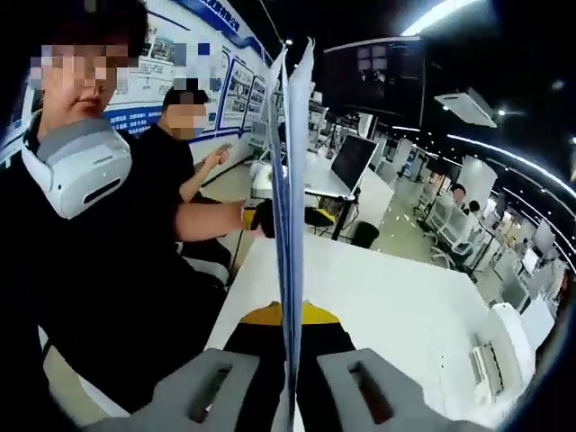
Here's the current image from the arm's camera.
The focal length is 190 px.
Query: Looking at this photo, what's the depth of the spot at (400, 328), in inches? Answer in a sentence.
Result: From the viewpoint of this photo, the spot at (400, 328) is 15.3 inches away.
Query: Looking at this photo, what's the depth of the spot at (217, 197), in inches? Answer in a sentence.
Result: From the viewpoint of this photo, the spot at (217, 197) is 94.0 inches away.
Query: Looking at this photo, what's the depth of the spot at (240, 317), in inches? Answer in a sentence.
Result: From the viewpoint of this photo, the spot at (240, 317) is 13.8 inches away.
